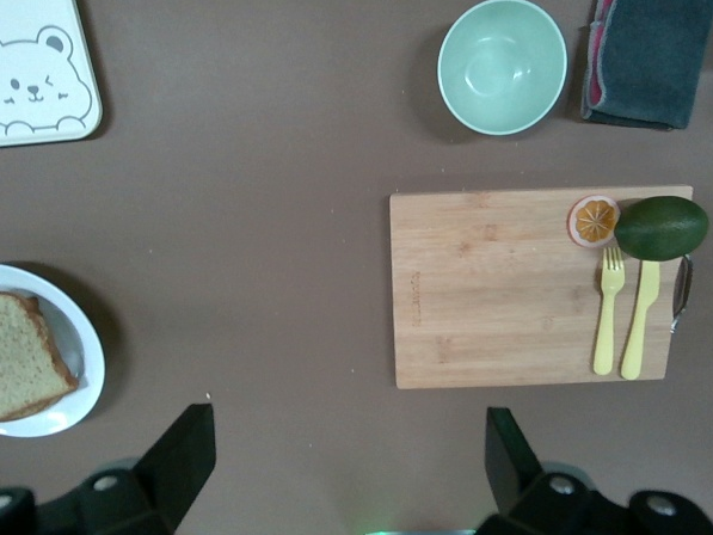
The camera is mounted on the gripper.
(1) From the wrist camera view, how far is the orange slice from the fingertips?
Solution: 42.2 cm.
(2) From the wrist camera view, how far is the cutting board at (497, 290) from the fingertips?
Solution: 39.1 cm.
